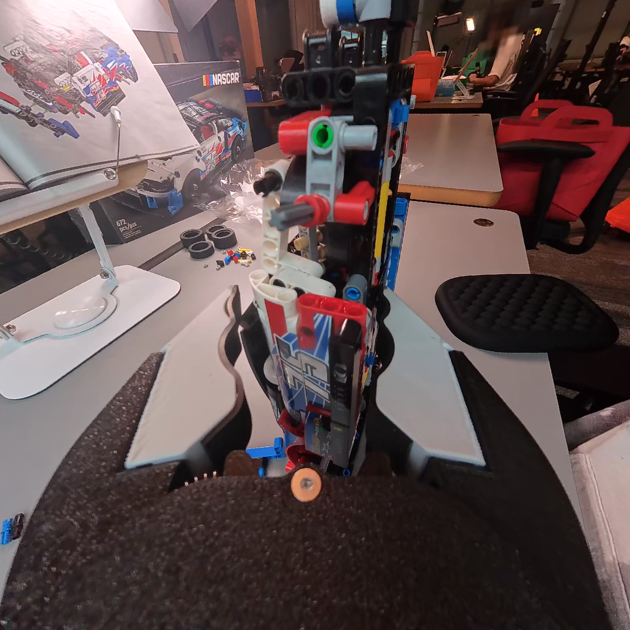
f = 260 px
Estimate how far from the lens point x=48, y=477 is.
223 mm

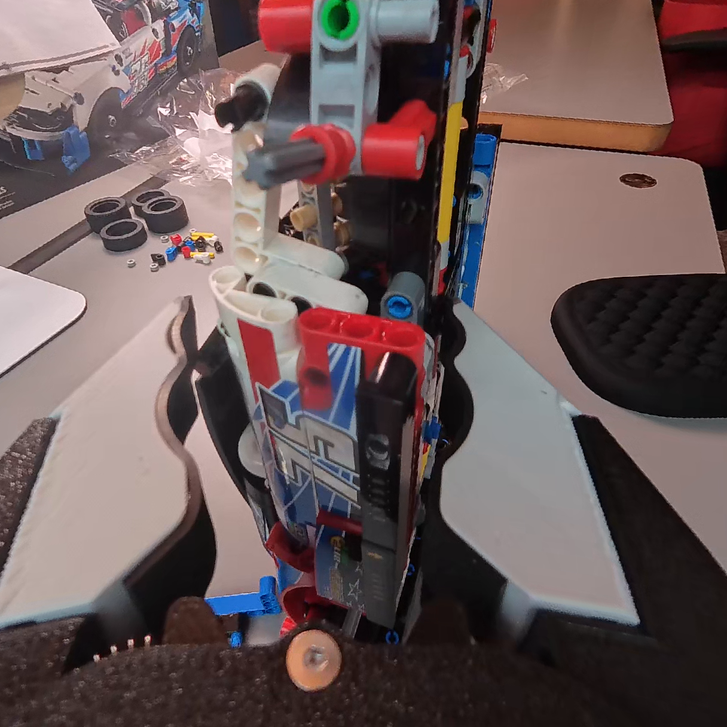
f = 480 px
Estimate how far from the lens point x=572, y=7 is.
1154 mm

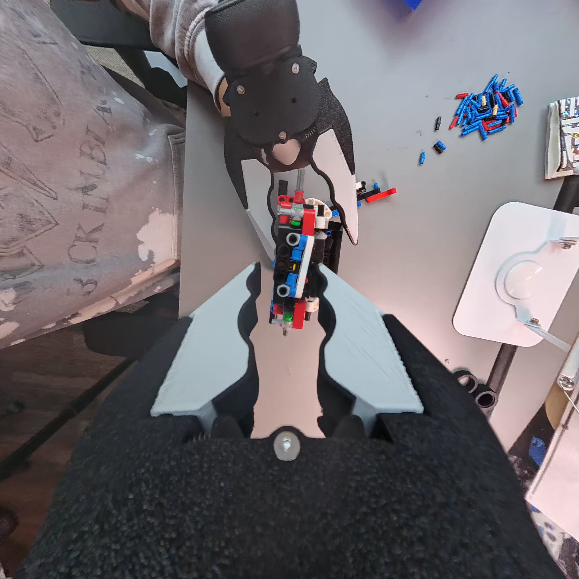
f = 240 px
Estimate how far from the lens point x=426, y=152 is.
364 mm

